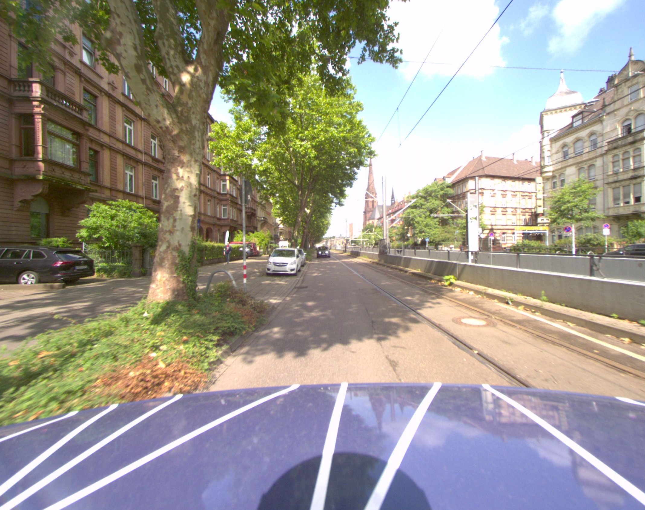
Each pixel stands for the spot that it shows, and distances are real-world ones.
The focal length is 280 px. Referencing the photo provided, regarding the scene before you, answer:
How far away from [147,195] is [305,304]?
2220cm

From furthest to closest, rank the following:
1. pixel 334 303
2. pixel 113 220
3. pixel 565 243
pixel 565 243, pixel 113 220, pixel 334 303

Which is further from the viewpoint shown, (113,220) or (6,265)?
(113,220)

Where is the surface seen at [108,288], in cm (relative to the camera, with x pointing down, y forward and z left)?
(125, 1116, 796)

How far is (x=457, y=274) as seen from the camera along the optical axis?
991cm

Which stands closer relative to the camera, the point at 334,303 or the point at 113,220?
the point at 334,303

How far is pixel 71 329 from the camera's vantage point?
5835 mm

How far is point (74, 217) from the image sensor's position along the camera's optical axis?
57.1 ft

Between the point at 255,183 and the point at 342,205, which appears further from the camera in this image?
the point at 342,205

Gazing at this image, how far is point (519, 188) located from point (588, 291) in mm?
64905

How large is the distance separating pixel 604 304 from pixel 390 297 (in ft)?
17.4

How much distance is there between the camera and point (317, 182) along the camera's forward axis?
1171 inches

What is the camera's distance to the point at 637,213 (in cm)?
2427

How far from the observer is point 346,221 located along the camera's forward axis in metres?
51.6

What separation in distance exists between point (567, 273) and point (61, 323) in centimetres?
1975

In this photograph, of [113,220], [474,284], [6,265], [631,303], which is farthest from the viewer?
[113,220]

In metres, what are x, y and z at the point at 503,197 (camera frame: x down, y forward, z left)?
(-12.20, 54.85, -38.52)

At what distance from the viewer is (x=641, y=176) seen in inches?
934

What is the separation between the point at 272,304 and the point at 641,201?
36434mm

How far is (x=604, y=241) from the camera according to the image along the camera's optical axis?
23324mm

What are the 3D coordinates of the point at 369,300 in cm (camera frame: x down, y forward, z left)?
(144, 867, -152)

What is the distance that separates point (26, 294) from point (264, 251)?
33.6 meters

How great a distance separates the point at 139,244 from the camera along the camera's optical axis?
45.3 feet
